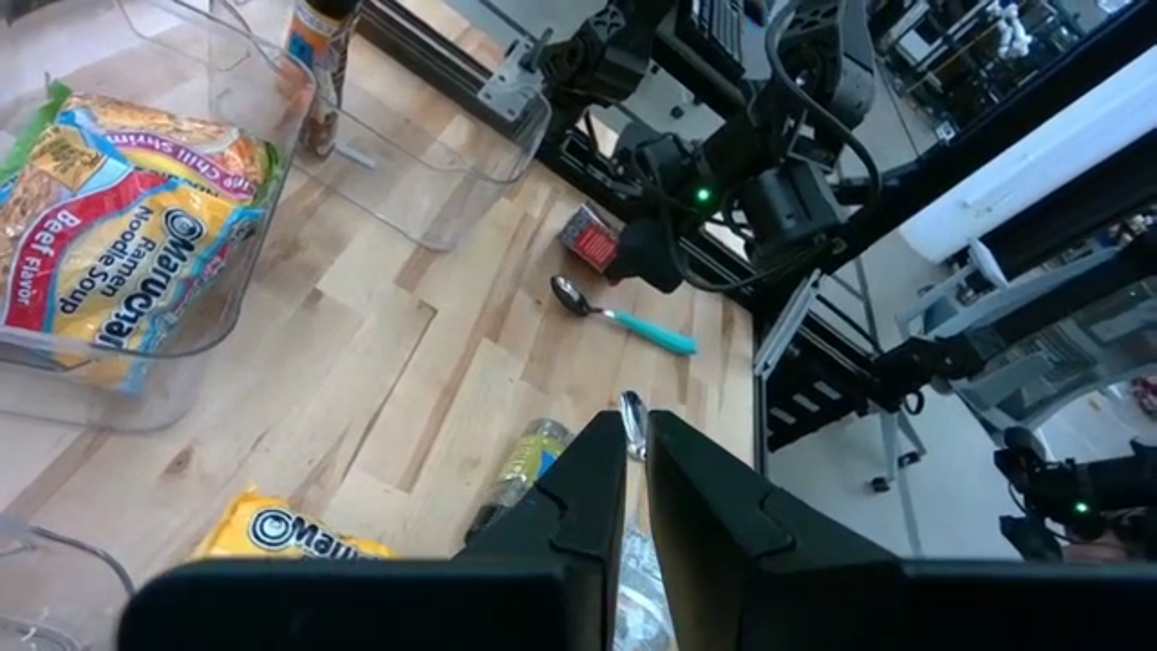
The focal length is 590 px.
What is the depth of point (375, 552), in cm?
33.2
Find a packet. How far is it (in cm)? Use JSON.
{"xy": [118, 237], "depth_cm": 31.0}
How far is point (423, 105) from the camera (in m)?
0.62
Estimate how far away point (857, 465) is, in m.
2.31
